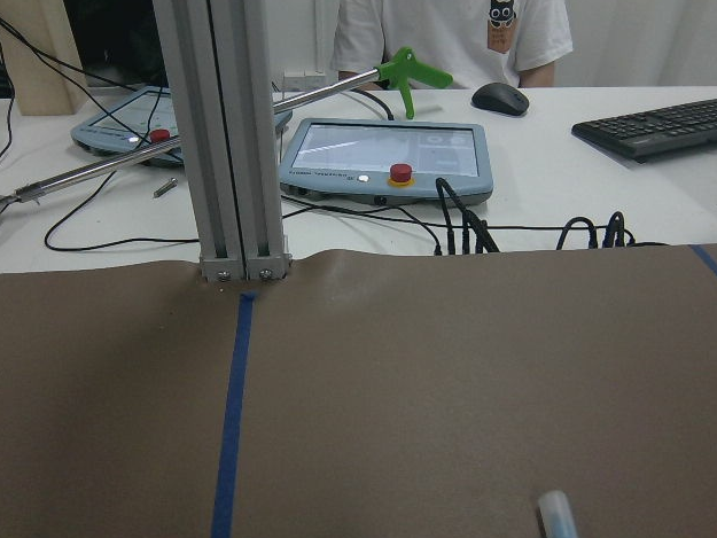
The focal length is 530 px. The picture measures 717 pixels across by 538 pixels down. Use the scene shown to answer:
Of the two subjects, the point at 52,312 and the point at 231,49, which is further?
the point at 52,312

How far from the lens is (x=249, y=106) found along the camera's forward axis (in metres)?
0.34

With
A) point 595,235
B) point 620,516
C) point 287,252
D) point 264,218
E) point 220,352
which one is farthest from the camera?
point 595,235

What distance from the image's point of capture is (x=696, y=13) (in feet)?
6.08

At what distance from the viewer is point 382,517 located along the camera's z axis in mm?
284

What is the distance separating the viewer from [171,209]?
2.338 ft

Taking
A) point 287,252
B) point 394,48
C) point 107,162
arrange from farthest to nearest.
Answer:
point 394,48 > point 107,162 > point 287,252

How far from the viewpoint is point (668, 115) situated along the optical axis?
92.8cm

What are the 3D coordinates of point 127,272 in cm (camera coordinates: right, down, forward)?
(-18.9, 0.3, 43.7)

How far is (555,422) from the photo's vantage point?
0.33 m

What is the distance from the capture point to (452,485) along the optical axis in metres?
0.30

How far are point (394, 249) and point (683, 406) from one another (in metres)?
0.37

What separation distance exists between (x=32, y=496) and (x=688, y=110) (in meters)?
1.09

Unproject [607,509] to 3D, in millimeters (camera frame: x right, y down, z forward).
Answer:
(136, 132, 289)

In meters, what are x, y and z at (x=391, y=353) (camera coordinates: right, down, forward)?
(0.023, 0.060, 0.376)

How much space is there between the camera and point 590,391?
1.157 feet

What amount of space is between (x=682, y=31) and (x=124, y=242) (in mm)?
2110

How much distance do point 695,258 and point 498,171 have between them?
0.38 metres

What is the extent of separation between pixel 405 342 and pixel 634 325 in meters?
0.18

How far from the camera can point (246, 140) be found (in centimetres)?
35.8

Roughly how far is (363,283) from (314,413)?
0.13 metres

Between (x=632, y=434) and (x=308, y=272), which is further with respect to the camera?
(x=308, y=272)

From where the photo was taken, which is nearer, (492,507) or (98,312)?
(492,507)
